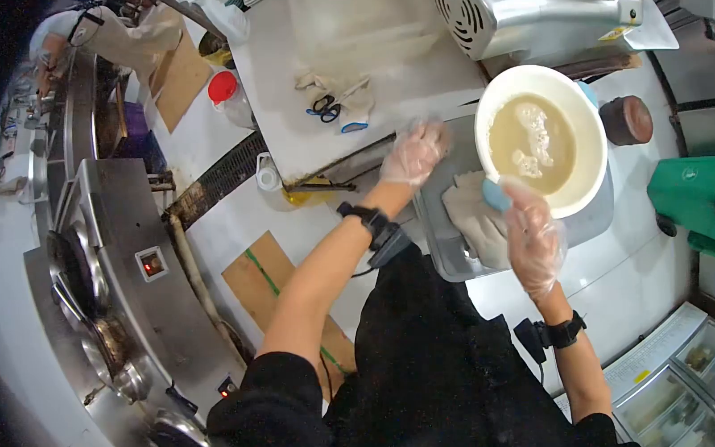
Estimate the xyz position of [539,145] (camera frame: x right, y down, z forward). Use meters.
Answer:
(0.313, -0.147, 0.390)

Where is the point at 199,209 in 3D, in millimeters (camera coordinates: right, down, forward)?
(-934, -101, 1424)

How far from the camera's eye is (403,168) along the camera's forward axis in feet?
1.292

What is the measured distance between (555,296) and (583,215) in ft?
0.867

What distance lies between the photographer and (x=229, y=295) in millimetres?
1450

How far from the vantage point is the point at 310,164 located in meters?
0.637

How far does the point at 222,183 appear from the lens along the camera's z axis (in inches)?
55.34

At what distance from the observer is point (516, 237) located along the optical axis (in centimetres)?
28.4

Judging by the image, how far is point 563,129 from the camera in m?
0.374

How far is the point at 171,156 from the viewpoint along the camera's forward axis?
1.478 metres

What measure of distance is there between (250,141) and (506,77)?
133.4 cm

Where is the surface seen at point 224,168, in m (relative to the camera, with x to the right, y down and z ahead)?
(-0.755, -0.319, 1.406)

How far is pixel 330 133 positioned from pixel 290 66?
0.207m

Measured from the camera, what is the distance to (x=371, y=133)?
0.612 metres

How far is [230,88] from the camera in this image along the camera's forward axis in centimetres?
80.7
